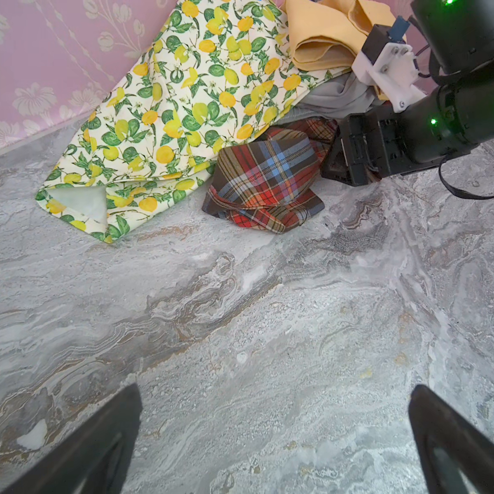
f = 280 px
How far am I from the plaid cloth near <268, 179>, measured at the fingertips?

27 centimeters.

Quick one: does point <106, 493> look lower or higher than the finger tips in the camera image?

Lower.

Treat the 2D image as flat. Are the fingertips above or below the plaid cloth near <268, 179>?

Below.

